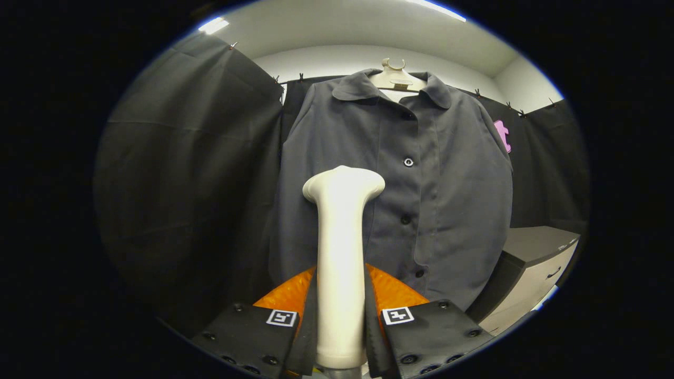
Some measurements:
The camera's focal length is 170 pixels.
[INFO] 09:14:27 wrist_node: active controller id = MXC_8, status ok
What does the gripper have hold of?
A white handheld tool with a wide head
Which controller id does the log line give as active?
The active controller id is MXC_8.
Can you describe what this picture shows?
A gripper with orange parts holds a white tool upright in front of a dark buttoned shirt on a hanger, with black curtains behind it.
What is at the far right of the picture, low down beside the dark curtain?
A pale cabinet or drawer unit
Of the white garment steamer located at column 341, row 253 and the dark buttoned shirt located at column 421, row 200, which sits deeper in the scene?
The dark buttoned shirt
